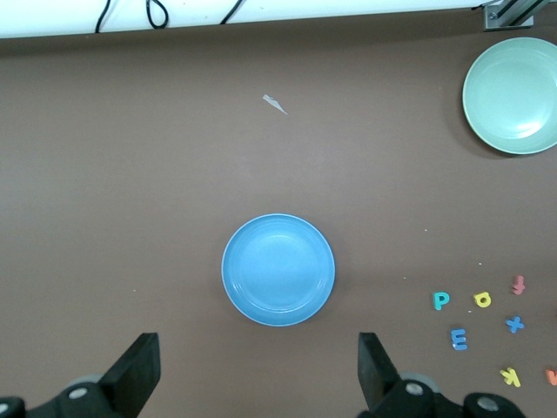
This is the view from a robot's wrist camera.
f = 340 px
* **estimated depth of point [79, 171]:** 24.6 inches
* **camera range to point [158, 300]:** 24.5 inches
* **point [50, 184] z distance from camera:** 24.7 inches
